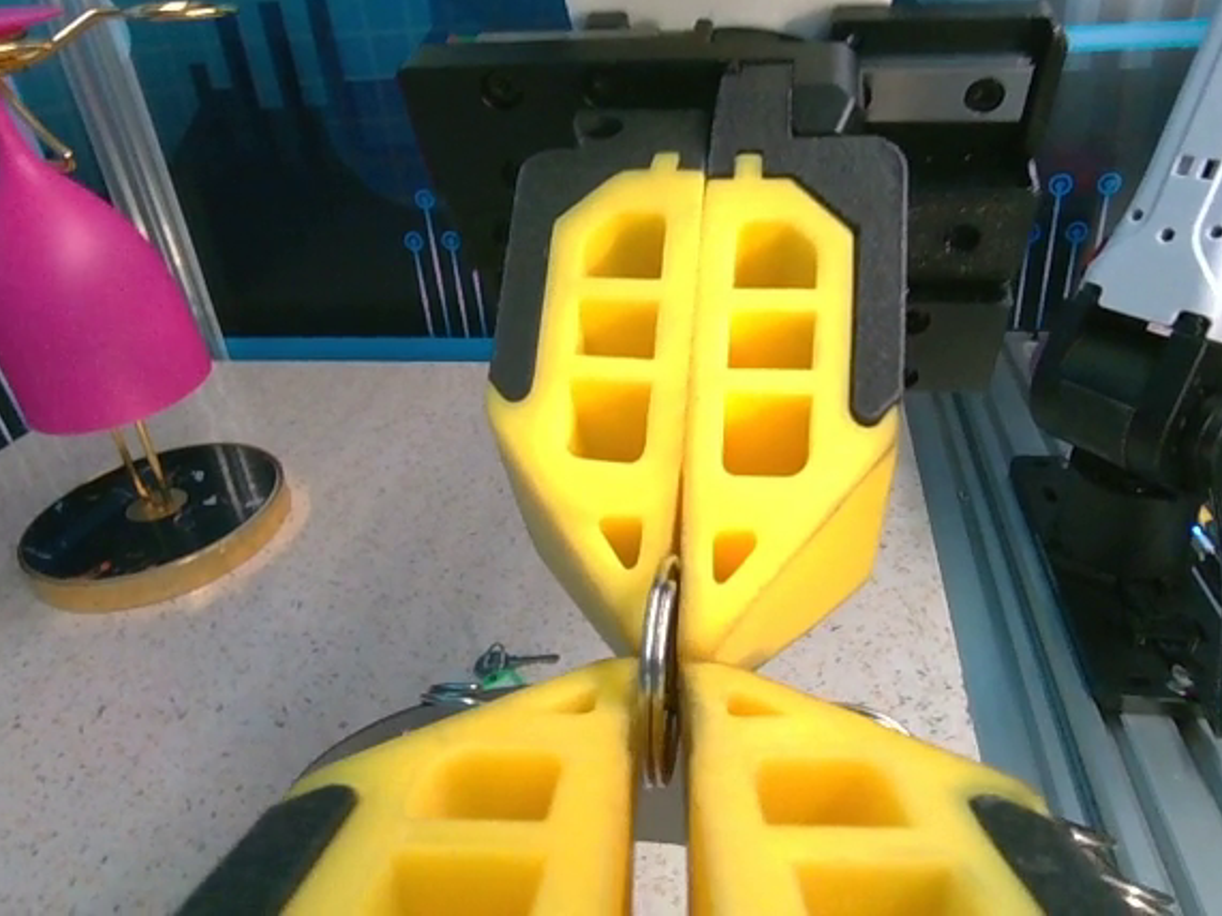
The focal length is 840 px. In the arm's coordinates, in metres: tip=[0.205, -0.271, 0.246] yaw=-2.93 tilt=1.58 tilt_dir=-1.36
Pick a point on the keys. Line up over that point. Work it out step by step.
Keys: at (486, 664)
Spot straight below the gripper: (661, 707)
Error right in the image ≈ -0.107 m
Error up in the image ≈ 0.247 m
Image right, in the arm's axes = (cos(yaw), sin(yaw)) = (cos(-2.93), sin(-2.93)) = (-0.978, -0.210)
Image up, in the arm's axes = (-sin(yaw), cos(yaw)) = (0.210, -0.978)
Move = error right × image right + error up × image up = -0.107 × (-0.978, -0.210) + 0.247 × (0.210, -0.978) = (0.157, -0.219) m
Target = tip + move = (0.205, -0.271) + (0.157, -0.219) = (0.362, -0.490) m
Distance to move = √(0.157² + (-0.219)²) = 0.269 m
Lined up before moving (within 0.02 m)? 0.269 ≥ 0.02, so no
